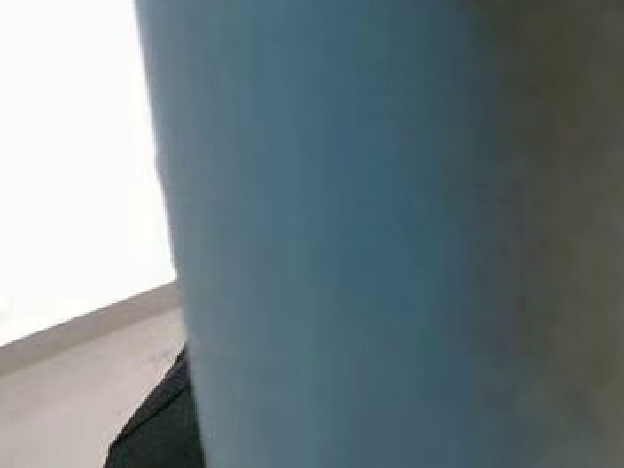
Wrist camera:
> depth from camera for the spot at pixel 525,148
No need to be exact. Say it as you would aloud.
Five centimetres
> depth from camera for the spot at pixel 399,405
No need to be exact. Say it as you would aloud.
Six centimetres
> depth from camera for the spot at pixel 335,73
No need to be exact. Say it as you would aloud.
Five centimetres
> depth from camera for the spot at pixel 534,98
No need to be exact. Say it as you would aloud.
Five centimetres
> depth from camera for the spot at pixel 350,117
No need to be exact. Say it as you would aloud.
Five centimetres
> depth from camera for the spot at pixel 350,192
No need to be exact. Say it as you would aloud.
Five centimetres
